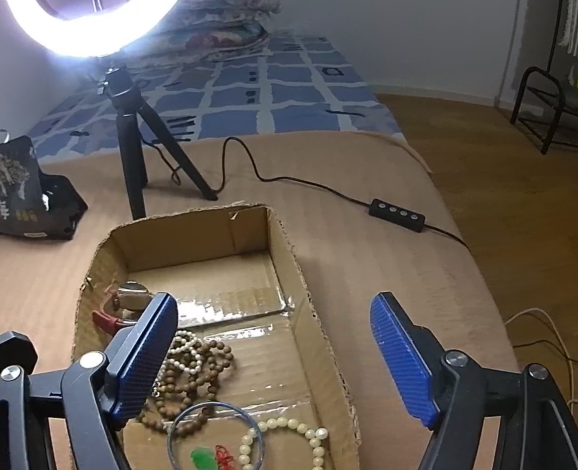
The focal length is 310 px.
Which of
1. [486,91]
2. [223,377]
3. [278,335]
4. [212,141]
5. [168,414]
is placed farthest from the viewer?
[486,91]

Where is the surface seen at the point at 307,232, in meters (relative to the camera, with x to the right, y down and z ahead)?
(0.021, -0.002, 0.350)

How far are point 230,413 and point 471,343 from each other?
0.225m

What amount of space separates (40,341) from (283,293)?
266 mm

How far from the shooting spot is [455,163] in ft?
3.466

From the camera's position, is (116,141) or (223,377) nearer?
(223,377)

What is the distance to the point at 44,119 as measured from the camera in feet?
2.319

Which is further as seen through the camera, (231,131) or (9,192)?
(231,131)

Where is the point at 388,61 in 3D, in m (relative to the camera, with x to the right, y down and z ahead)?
(0.531, -0.891, 1.381)

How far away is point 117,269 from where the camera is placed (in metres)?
0.275

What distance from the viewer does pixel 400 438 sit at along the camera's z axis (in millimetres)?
194

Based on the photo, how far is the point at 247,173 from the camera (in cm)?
42.9

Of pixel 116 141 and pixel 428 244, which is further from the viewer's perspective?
pixel 116 141

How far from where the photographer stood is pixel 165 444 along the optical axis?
0.183 meters

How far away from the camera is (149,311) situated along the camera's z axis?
100 mm

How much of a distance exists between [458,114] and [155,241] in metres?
1.631

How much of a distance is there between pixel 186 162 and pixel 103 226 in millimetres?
145

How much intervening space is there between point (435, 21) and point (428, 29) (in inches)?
2.50

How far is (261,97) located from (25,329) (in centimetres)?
64.3

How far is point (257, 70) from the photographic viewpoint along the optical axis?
813 mm

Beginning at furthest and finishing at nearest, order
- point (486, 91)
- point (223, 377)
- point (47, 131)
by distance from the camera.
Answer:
point (486, 91) > point (47, 131) > point (223, 377)

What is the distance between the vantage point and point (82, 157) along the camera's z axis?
1.577ft

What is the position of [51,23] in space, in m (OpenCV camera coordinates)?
(-0.238, -0.208, 0.186)
